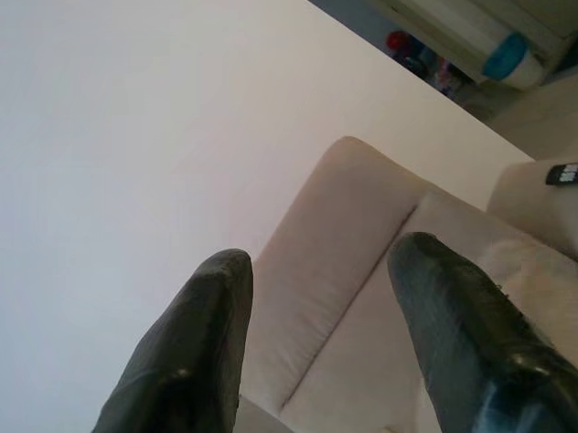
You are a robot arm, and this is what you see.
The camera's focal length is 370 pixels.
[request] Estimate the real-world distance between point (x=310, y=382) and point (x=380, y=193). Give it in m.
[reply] About 0.424 m apart.
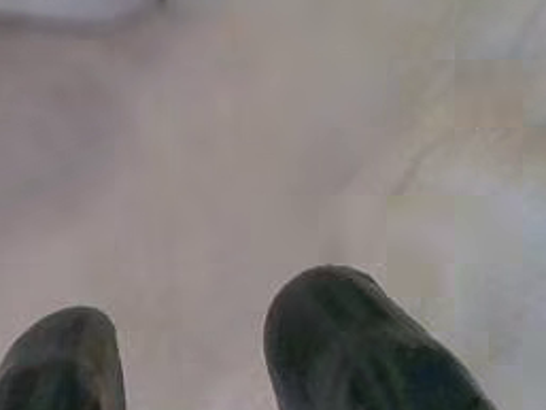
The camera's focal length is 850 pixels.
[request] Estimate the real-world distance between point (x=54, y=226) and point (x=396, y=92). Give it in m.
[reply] About 0.185 m apart.
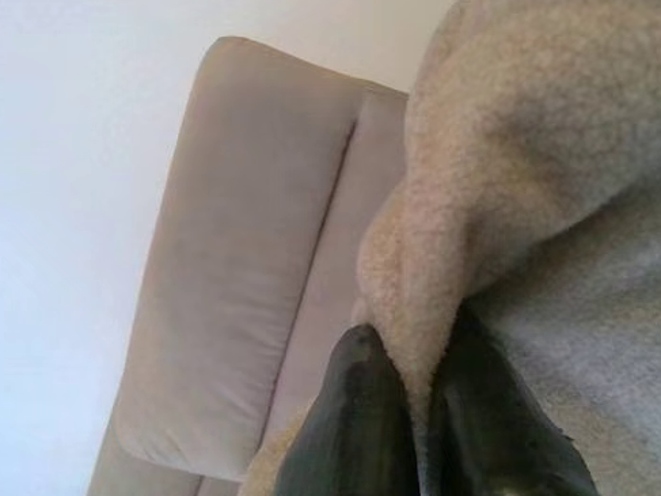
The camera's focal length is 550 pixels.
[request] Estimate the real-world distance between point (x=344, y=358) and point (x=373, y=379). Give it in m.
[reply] About 0.007 m apart.
